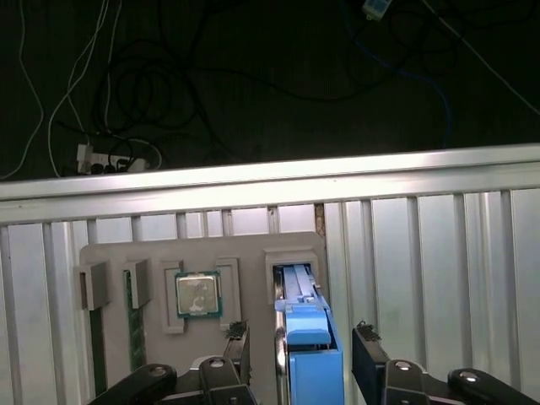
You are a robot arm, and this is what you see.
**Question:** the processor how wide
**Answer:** approximately 3.6 cm

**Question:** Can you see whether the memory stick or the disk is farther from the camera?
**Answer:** the memory stick

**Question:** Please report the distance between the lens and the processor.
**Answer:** approximately 26.8 cm

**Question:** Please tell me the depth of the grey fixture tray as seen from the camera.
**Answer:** approximately 27.9 cm

